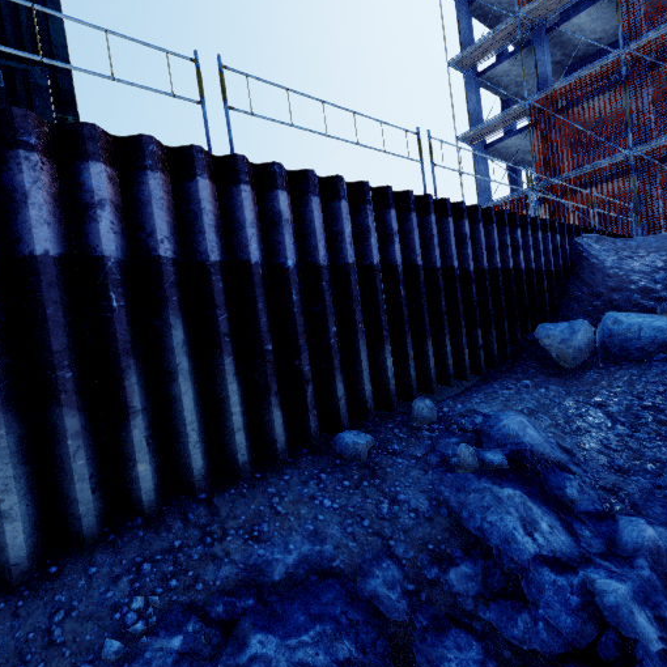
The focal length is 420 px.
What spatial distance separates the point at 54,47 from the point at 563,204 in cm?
1890

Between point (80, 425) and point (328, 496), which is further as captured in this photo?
point (328, 496)

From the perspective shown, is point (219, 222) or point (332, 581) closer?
point (332, 581)

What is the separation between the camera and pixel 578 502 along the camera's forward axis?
434 centimetres

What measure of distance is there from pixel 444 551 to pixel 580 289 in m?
8.37

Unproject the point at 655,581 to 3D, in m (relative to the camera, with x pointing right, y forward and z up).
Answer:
(2.80, 3.31, -2.15)

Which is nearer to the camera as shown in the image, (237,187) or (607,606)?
(607,606)

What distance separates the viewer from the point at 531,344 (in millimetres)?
8506

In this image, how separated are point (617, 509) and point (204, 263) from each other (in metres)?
5.20

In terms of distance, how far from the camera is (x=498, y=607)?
11.0ft

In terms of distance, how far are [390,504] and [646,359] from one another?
5869 millimetres

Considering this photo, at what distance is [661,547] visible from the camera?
139 inches

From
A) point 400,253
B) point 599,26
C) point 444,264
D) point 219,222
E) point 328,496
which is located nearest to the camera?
point 328,496

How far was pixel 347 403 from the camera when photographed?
583 cm

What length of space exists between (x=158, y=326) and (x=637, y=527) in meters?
5.14

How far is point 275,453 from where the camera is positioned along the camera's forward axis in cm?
497

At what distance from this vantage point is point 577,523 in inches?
161

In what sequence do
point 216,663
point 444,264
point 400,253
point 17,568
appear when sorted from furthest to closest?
point 444,264 > point 400,253 > point 17,568 > point 216,663

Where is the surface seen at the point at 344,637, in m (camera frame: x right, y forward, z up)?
(0.09, 3.13, -2.38)

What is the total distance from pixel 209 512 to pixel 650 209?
777 inches

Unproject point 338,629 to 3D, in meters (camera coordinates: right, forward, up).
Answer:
(0.04, 3.17, -2.35)

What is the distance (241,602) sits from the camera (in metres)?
3.34

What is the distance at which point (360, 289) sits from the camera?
622 centimetres
